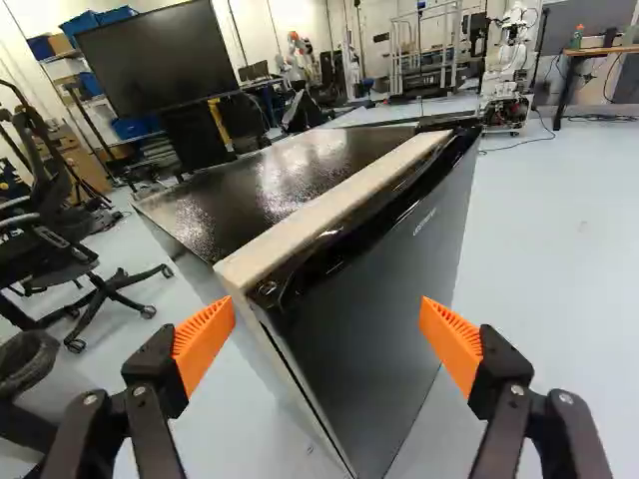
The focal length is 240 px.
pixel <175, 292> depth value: 1.428 meters
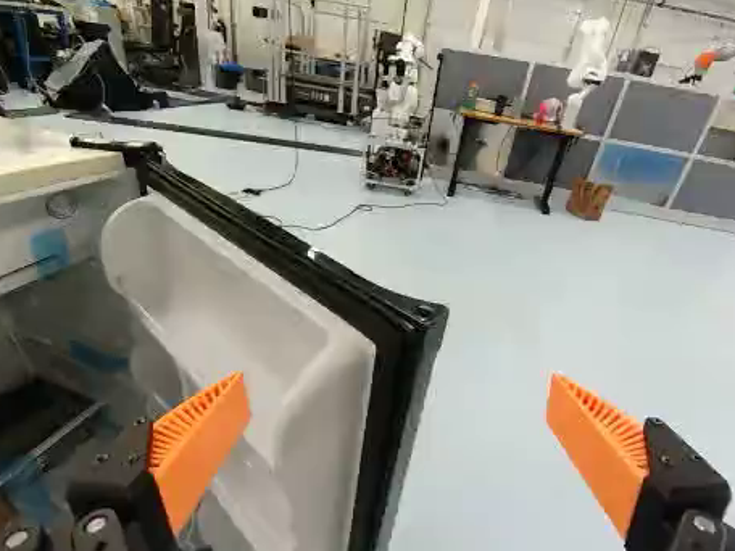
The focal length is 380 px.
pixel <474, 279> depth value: 2.192 meters
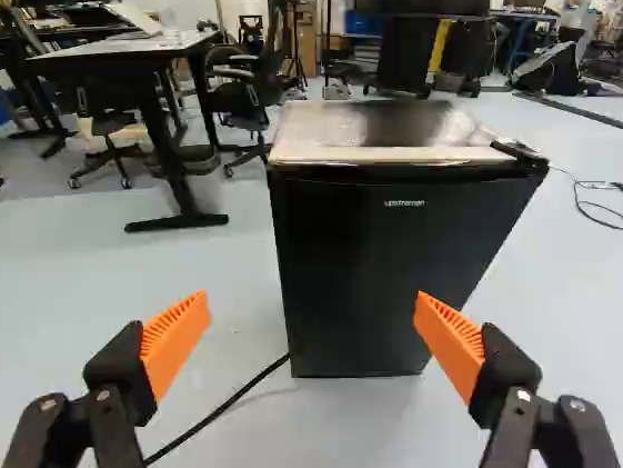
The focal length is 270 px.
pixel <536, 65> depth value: 3.812 meters
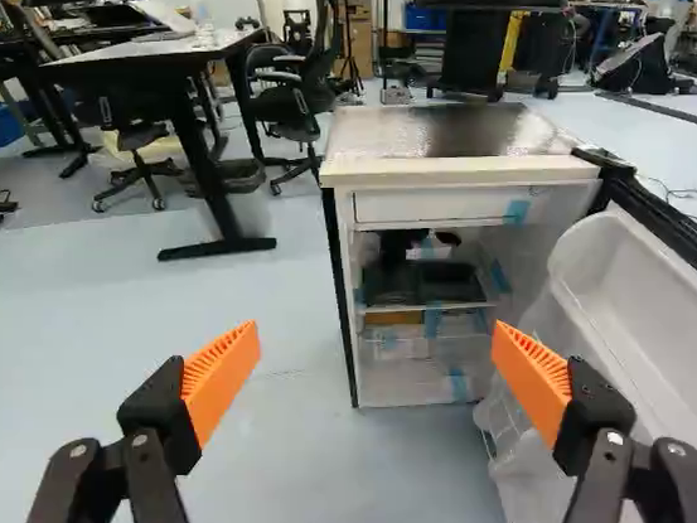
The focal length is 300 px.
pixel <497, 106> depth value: 0.678 meters
